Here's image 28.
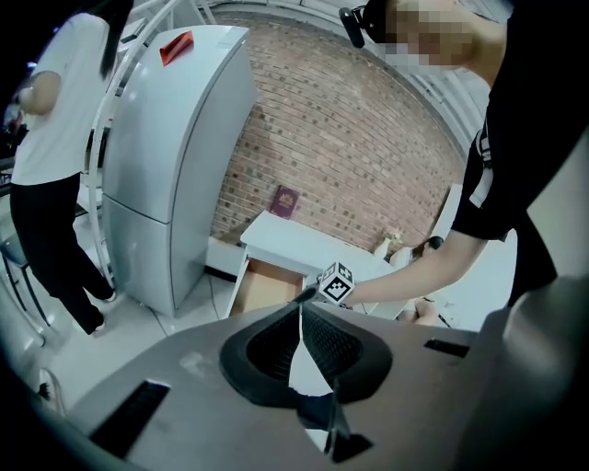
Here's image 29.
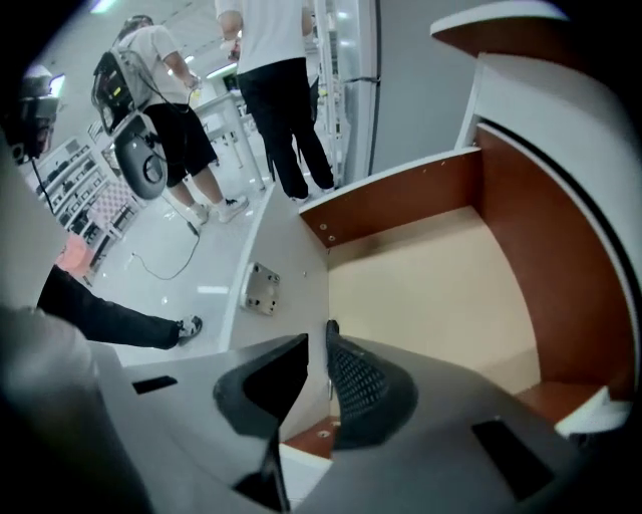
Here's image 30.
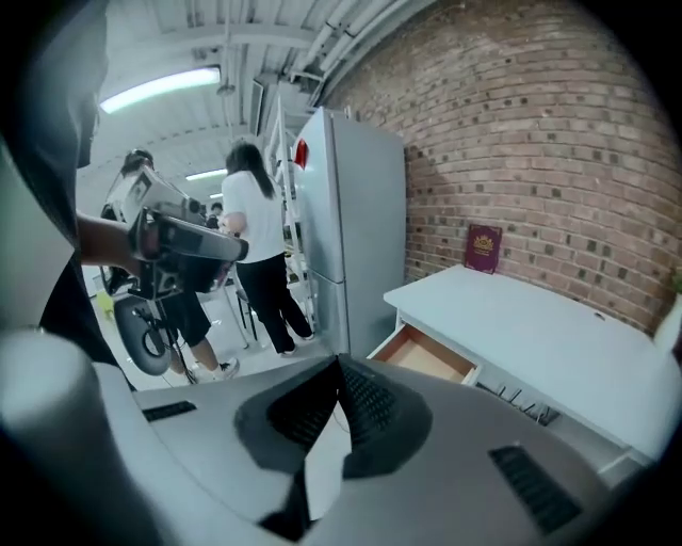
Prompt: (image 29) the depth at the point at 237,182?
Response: 1352 millimetres.

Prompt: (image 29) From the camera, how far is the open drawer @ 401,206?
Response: 204 millimetres.

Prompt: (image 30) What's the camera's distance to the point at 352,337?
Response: 991 millimetres.

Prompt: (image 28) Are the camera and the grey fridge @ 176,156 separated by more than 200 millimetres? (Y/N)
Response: Y.

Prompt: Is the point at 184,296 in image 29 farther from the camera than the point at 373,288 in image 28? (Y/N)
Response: Y.

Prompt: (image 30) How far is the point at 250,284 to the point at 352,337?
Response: 712 millimetres.

